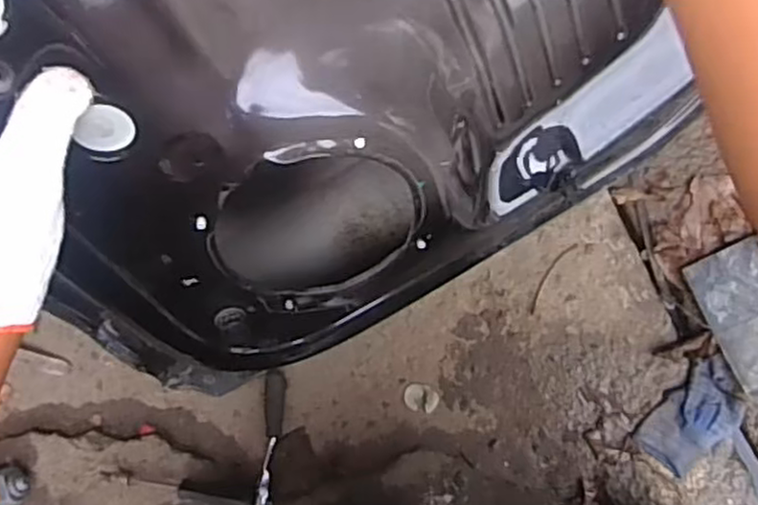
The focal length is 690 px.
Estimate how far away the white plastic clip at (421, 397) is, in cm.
72.7
